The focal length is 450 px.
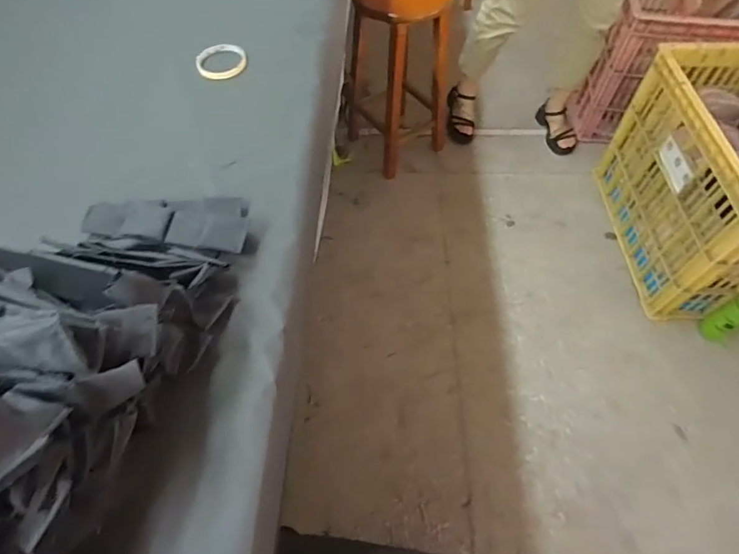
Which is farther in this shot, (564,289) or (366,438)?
(564,289)

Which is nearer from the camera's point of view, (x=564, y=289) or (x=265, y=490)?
(x=265, y=490)

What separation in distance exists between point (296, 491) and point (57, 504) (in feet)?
3.07

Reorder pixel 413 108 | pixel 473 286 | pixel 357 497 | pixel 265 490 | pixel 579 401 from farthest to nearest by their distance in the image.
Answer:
pixel 413 108
pixel 473 286
pixel 579 401
pixel 357 497
pixel 265 490

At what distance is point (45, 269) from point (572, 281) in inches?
57.05

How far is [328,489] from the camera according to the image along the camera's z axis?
119.2cm

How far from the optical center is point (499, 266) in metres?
1.58

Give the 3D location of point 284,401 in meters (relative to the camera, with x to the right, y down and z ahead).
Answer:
(-0.092, 0.133, 0.493)

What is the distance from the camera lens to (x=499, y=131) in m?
1.93

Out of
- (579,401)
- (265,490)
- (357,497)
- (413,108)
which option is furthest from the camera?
(413,108)

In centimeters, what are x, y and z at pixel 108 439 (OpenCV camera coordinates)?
(-20.8, 12.9, 36.1)

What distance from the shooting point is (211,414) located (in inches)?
17.98

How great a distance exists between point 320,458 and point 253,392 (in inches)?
32.91

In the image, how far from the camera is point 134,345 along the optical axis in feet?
1.24

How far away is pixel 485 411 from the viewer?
1282 millimetres

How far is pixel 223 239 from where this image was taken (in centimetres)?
53.1

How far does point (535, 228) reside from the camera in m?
1.62

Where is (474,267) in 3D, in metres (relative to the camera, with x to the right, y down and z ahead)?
(0.349, -0.033, 1.514)

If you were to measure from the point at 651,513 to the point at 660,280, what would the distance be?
646 mm

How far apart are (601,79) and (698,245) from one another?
2.939 ft

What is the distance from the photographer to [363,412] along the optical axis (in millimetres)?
1289

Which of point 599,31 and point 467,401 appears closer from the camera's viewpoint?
point 467,401

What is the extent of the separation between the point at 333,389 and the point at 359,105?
1082 mm
